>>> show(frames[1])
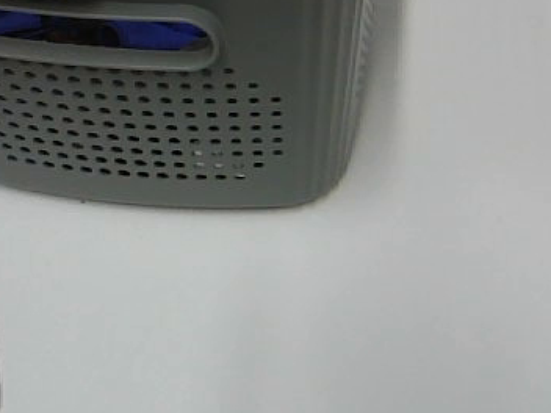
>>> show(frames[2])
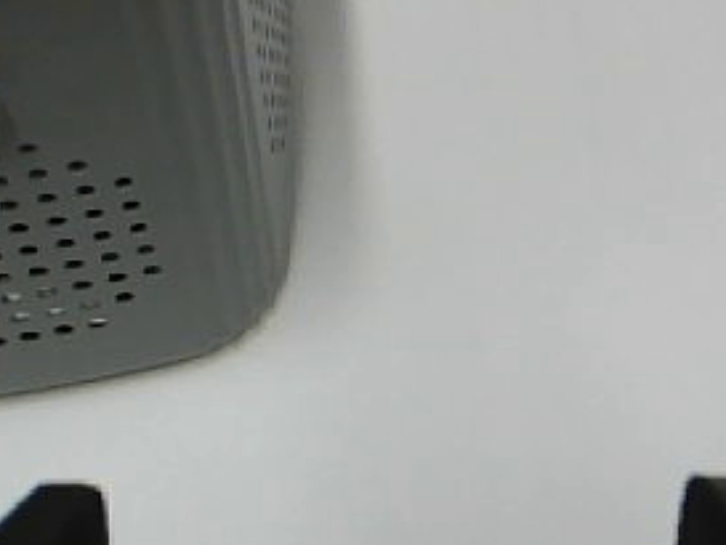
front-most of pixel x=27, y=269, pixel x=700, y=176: pixel x=27, y=269
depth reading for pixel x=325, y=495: 41.0 cm
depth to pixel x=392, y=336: 44.6 cm
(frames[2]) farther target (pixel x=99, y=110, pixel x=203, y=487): pixel x=203, y=487
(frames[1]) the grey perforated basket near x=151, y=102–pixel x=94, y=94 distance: 2.6 cm
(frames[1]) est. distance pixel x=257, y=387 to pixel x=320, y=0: 19.0 cm
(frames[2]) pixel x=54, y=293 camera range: 39.3 cm
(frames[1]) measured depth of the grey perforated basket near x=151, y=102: 36.3 cm
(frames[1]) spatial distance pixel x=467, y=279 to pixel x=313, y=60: 15.6 cm
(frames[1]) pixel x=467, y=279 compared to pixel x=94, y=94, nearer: pixel x=94, y=94
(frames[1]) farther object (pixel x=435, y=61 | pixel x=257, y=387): pixel x=435, y=61
